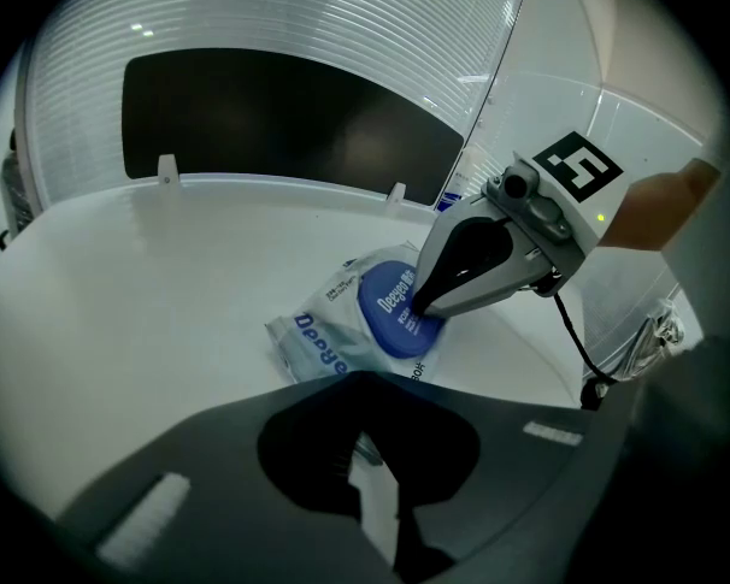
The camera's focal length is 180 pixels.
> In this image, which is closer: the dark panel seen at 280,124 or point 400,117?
the dark panel seen at 280,124
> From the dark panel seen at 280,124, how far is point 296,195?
140 mm
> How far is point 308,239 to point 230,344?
148 mm
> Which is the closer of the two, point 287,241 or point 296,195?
point 287,241
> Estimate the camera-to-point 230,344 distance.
94 mm
